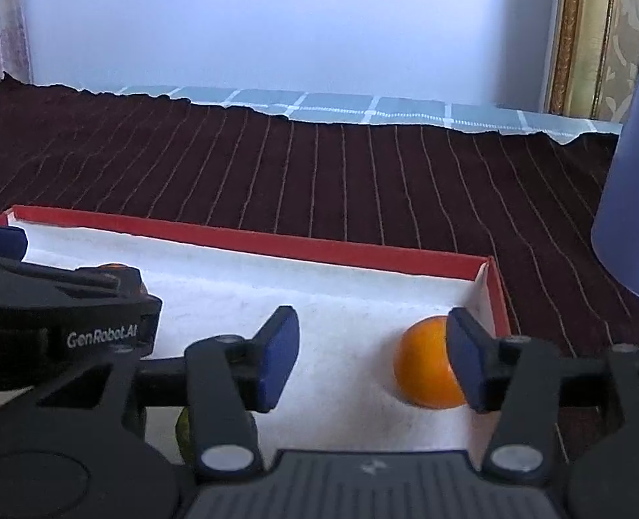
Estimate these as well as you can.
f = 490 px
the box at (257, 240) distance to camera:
10.5 in.
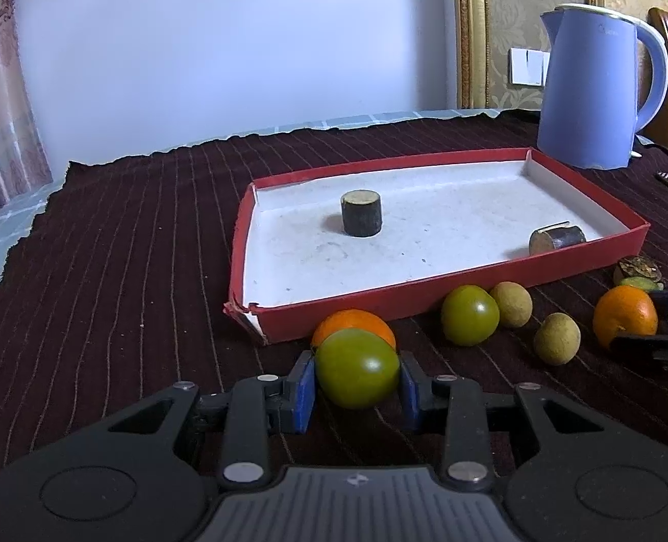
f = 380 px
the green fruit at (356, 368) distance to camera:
5.0 in.
